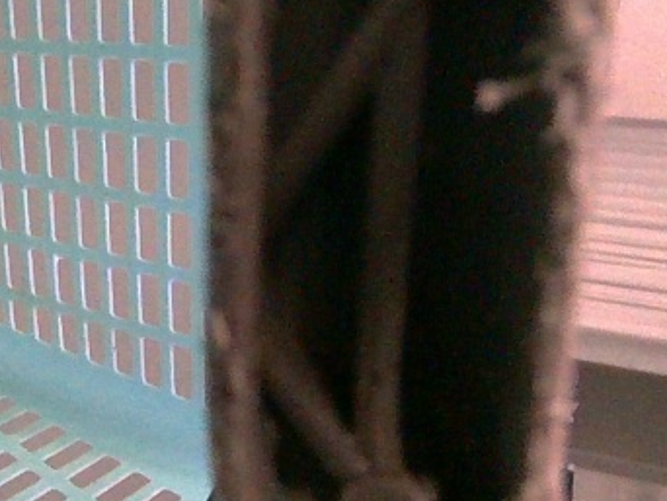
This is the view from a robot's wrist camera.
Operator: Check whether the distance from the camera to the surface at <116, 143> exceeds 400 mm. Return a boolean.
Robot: False
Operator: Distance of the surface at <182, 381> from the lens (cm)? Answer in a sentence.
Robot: The camera is separated from the surface at <182, 381> by 28.9 cm.
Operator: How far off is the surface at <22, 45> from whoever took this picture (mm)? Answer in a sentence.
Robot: Seen from the camera, the surface at <22, 45> lies at a depth of 279 mm.
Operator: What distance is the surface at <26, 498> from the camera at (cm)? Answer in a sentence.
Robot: The surface at <26, 498> appears at a camera distance of 26.6 cm.
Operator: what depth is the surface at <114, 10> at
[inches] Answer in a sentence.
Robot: The surface at <114, 10> has a depth from the camera of 10.0 in.
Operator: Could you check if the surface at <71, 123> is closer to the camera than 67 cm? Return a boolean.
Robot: True
